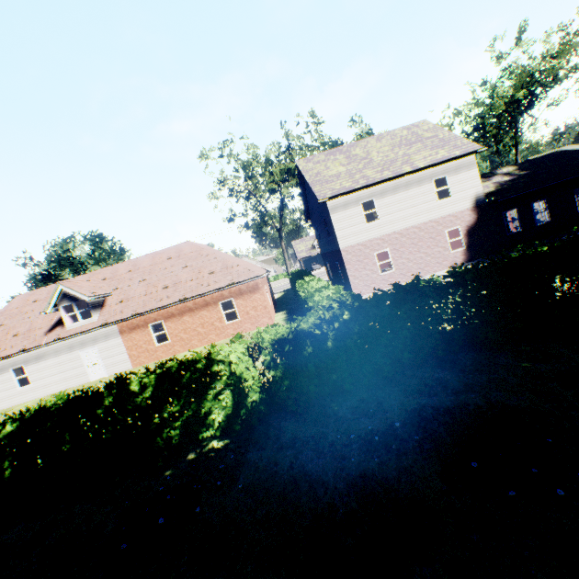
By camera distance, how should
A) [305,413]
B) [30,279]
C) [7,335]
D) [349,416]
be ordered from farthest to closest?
[30,279] > [7,335] > [305,413] > [349,416]

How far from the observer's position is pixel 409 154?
20.7m

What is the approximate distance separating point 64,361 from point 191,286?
10.0 m

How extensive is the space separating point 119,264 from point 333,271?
18.0m

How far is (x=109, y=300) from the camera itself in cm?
2139

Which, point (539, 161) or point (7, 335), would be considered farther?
point (539, 161)

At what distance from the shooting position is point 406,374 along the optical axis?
782 centimetres

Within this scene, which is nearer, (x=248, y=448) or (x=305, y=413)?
(x=248, y=448)

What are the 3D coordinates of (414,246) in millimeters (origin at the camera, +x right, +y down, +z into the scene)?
(8483, -2893, 19927)

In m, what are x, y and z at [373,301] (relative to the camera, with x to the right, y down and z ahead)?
(2.14, 0.31, 7.49)

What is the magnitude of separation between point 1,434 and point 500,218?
84.9 ft

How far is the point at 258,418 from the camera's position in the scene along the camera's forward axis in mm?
7277

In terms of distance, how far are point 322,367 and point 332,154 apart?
67.8 ft

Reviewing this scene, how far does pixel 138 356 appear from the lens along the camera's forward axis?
20.2m

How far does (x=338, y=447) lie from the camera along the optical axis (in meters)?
5.84

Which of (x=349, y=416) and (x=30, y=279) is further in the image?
(x=30, y=279)

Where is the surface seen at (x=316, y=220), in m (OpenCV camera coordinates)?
(2.38, -6.10, 25.85)

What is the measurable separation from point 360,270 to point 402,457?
51.7 feet

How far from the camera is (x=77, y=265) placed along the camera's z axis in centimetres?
3122

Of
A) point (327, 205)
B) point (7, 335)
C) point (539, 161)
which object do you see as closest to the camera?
point (327, 205)

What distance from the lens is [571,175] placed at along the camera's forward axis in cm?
1859

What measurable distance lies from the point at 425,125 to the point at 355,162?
712 centimetres

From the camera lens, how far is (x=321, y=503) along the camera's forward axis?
15.3 feet
